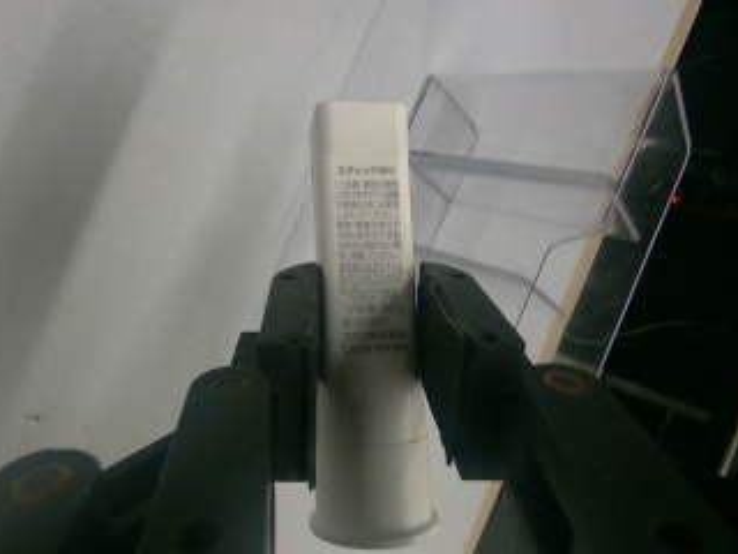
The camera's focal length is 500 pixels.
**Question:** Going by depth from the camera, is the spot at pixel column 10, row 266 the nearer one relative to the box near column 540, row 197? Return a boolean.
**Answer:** True

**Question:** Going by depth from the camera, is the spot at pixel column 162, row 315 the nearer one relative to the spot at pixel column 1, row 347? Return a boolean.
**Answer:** False

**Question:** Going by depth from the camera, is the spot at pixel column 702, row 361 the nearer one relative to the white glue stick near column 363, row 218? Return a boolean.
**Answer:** False

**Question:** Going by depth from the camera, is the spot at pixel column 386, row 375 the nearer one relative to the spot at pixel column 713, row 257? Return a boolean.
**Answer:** True

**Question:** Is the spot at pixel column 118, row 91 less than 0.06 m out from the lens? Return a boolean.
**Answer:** False

